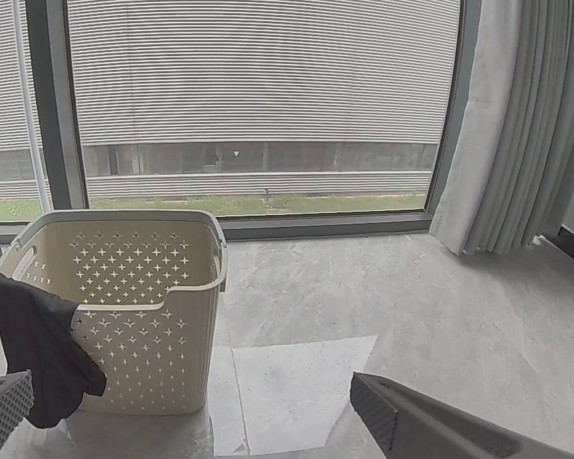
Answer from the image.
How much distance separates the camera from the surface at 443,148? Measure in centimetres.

143.6 cm

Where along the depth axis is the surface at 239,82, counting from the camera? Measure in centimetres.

108.0 cm

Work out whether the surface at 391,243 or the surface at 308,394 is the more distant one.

The surface at 391,243

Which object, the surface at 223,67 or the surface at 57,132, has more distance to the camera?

The surface at 223,67

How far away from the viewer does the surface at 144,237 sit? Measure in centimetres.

66.9 cm

